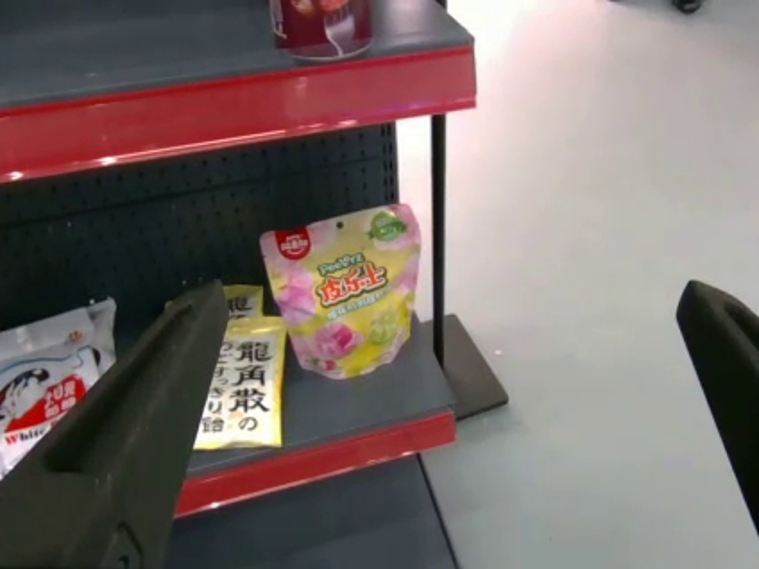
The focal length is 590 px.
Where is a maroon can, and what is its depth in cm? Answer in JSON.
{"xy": [321, 25], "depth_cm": 36.1}
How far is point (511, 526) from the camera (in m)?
1.14
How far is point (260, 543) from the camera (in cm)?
100.6
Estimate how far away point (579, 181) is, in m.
1.90
